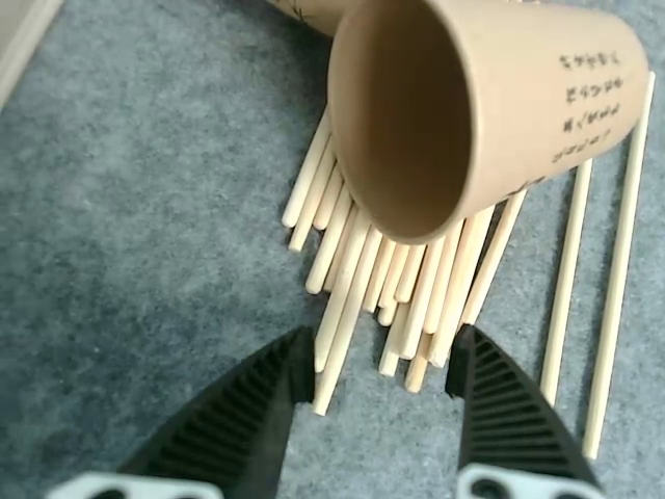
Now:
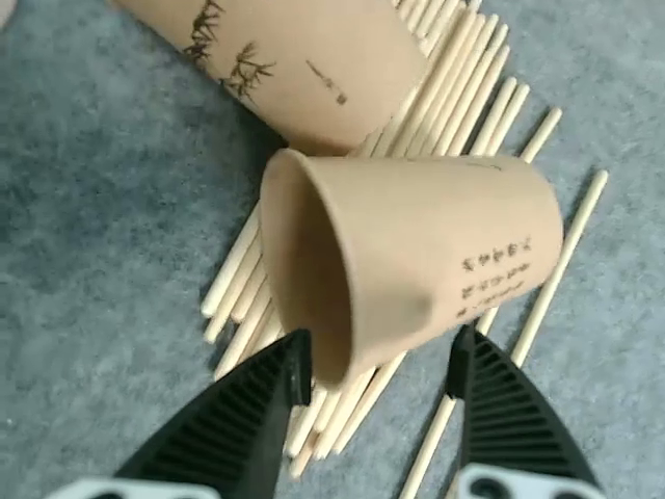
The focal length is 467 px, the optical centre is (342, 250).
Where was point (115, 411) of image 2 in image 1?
[208, 334]
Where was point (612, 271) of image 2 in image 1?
out of view
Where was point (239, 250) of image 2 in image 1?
[311, 161]
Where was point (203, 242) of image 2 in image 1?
[273, 162]
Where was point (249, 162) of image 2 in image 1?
[307, 88]
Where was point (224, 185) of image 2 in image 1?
[286, 109]
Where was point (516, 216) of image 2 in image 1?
[598, 28]
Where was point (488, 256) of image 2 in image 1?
[583, 57]
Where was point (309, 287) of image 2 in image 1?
[390, 181]
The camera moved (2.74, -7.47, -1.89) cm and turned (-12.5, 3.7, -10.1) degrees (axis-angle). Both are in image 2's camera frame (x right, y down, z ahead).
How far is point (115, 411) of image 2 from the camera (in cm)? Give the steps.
Match in image 1: (208, 334)
Lens distortion: small
Corrected for the turn = (208, 334) rotated by (12.5, -3.7, 10.1) degrees = (172, 205)
Parallax in y = 205 - 411 = -206 px
Pixels from centre = 205 - 250 = -45 px
Depth = (focal length * move down - pixels from centre * move ahead) / parallax = (467 * (-7.47) - (-45) * (-1.89)) / (-206) = (-3488.49 - 85.05) / (-206) = -3573.54 / (-206) = 17.3 cm
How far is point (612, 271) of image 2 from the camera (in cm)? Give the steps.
Match in image 1: out of view, so can't triangulate
Depth by eye: about 26.0 cm
